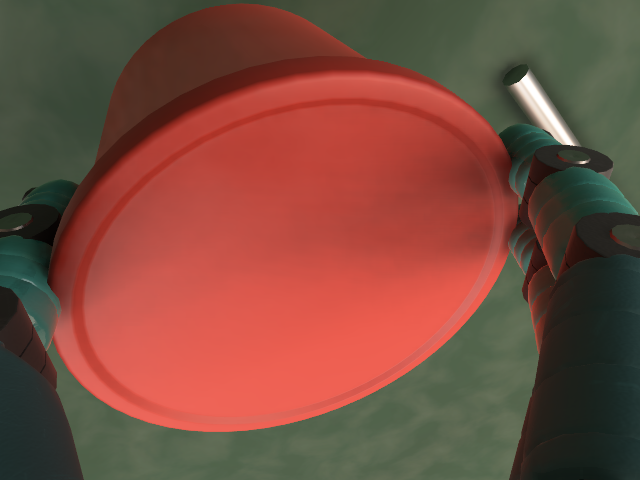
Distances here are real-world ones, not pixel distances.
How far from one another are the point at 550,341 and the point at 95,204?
7.9cm

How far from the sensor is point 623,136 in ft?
1.019

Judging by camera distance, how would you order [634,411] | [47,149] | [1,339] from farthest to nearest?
[47,149] > [1,339] > [634,411]

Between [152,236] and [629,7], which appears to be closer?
[152,236]

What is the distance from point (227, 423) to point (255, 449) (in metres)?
0.327

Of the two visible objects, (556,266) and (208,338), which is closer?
(556,266)

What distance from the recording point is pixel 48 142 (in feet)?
0.822

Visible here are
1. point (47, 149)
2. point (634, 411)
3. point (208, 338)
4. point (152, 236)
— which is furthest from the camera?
point (47, 149)

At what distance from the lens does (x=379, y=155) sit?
100 mm

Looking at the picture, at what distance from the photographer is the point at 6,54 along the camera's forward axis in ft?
0.735

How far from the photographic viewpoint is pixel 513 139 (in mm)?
117

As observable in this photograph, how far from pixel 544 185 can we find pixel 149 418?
0.397ft

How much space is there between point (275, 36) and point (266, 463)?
17.29 inches

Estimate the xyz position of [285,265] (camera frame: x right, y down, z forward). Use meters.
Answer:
(-0.009, 0.006, 0.113)

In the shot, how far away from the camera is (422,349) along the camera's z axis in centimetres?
15.9

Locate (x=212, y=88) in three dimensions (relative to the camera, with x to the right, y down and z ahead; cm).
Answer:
(-1.9, -2.7, 8.3)

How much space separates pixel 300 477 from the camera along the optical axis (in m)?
0.482

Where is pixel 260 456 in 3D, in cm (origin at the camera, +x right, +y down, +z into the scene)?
(-5.8, 21.2, 44.9)

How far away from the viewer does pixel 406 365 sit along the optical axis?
6.34 inches

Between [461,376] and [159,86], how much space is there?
400 millimetres

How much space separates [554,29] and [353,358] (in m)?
0.231

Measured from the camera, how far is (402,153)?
10.2cm

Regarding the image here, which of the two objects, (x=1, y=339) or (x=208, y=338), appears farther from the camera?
(x=208, y=338)
